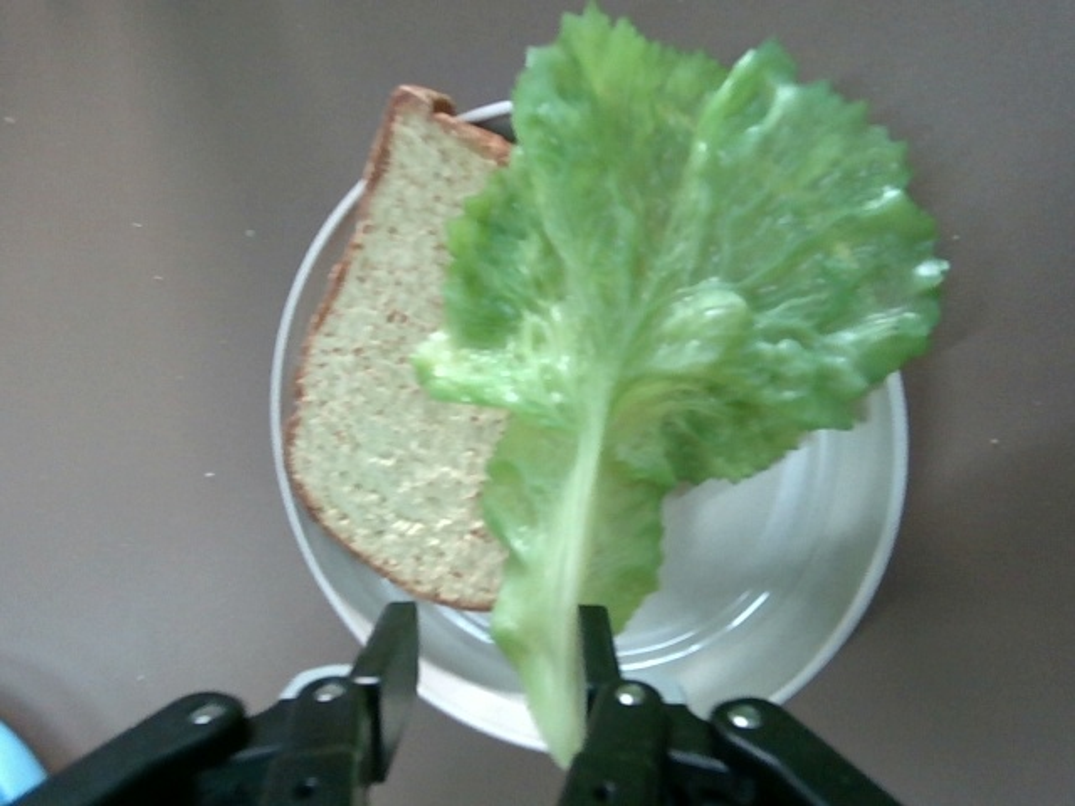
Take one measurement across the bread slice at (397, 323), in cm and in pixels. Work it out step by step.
Real size ≈ 15.5 cm
Edge pixels: (393, 580), (401, 86)
Size in the image = √((401 − 393)² + (580 − 86)²) = 494 px
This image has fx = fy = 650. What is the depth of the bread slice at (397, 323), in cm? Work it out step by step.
Distance from the camera = focal length × real size ÷ size in the image = 650 × 15.5 ÷ 494 = 20.4 cm
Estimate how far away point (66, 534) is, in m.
0.328
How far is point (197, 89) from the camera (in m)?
0.263
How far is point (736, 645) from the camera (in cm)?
18.9
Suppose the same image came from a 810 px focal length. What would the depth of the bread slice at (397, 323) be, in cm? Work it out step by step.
Distance from the camera = focal length × real size ÷ size in the image = 810 × 15.5 ÷ 494 = 25.4 cm
